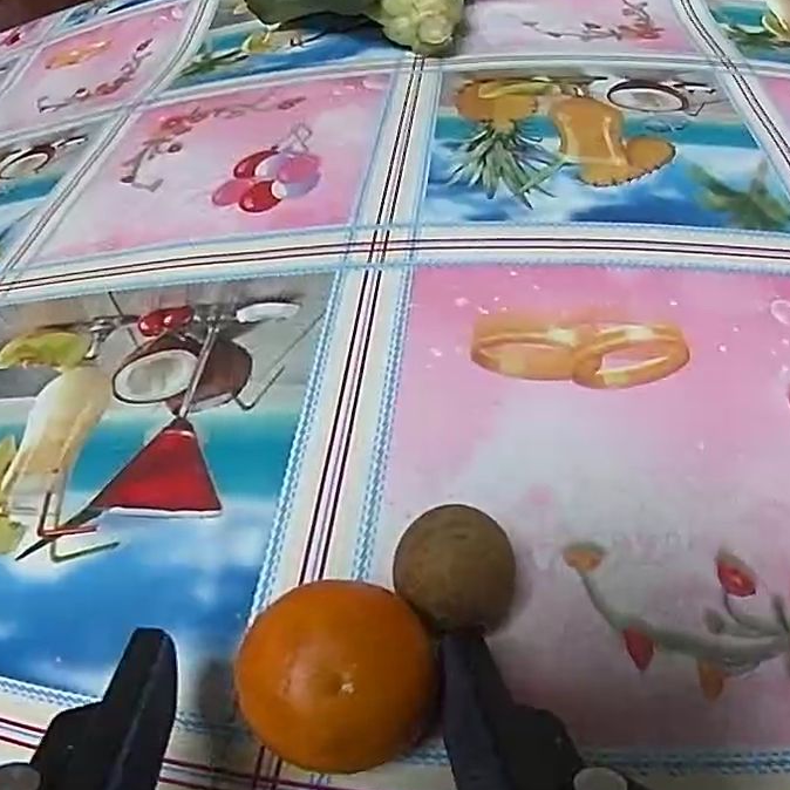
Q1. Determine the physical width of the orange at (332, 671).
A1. 30 mm.

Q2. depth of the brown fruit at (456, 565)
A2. 112 mm.

